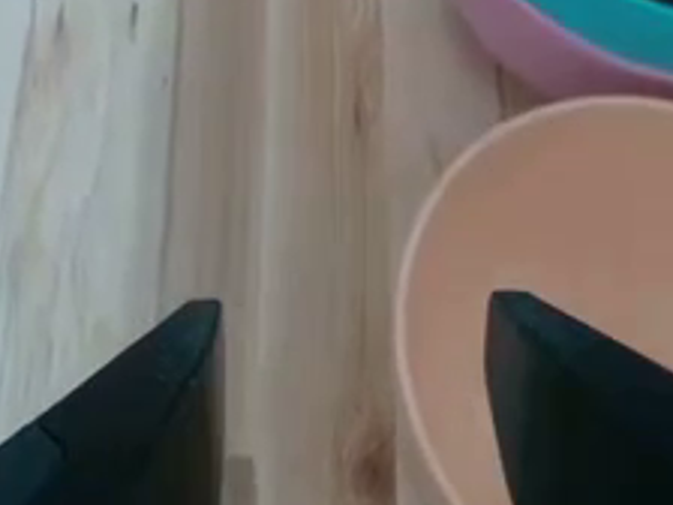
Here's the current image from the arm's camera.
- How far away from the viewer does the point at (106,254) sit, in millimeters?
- Somewhere near 315 millimeters.
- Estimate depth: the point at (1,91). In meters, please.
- 0.329 meters.
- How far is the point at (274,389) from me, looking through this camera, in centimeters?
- I'd estimate 31.1 centimeters.
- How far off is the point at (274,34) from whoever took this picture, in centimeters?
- It's roughly 35.8 centimeters from the lens.
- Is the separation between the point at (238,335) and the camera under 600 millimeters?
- yes
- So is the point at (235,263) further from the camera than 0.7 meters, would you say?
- no
